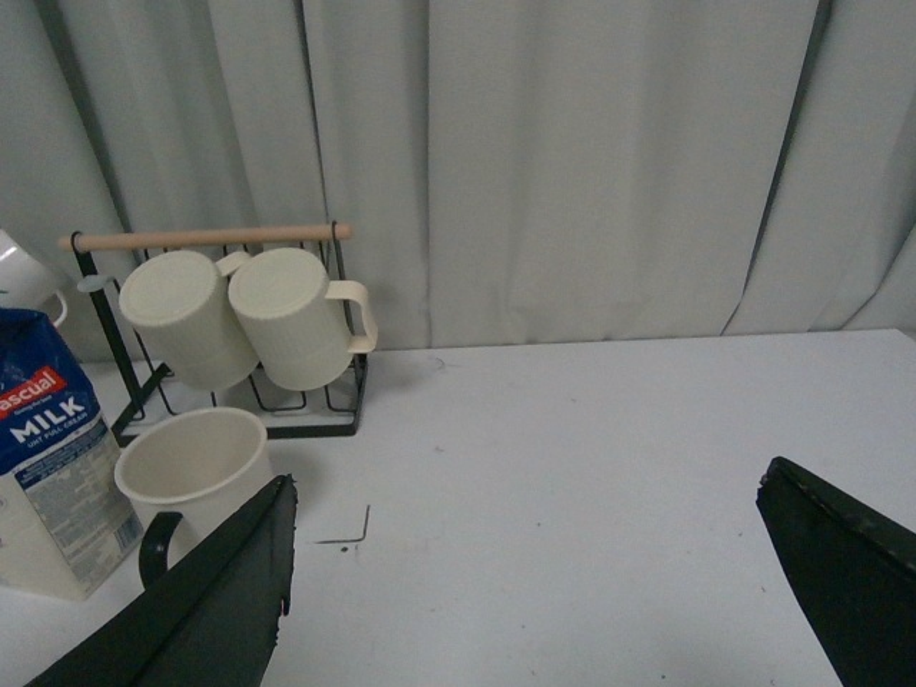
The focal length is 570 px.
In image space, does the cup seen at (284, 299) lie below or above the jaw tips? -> above
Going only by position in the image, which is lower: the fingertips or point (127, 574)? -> point (127, 574)
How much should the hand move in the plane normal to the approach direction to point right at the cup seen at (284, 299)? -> 139 millimetres to the left / 111 millimetres down
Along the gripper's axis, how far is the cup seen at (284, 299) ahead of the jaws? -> 311 millimetres
